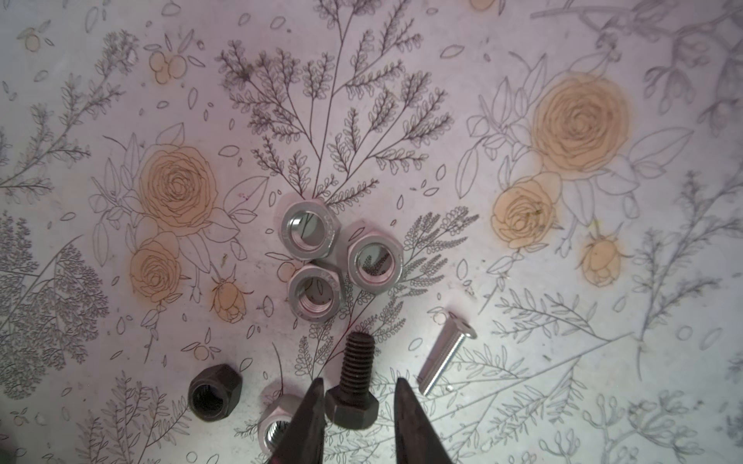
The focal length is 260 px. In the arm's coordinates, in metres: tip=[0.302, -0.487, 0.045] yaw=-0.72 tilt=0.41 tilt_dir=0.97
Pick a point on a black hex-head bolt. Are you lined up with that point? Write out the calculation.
Black hex-head bolt: at (357, 361)
Where the gripper would land: (365, 362)
Error right in the picture: about -0.003 m
Error up in the picture: about 0.000 m
Picture right, in the arm's axes = (cos(yaw), sin(yaw)) = (cos(-0.72), sin(-0.72)) = (0.752, -0.659)
Picture up, in the arm's axes = (-sin(yaw), cos(yaw)) = (0.659, 0.752)
Move = error right * picture right + error up * picture up = -0.003 * (0.752, -0.659) + 0.000 * (0.659, 0.752) = (-0.002, 0.002) m
New position = tip + move = (0.302, -0.487) + (-0.002, 0.002) = (0.300, -0.485) m
Distance to move = sqrt((-0.002)^2 + 0.002^2) = 0.003 m
Lined up (within 0.02 m)? 0.003 < 0.02, so yes
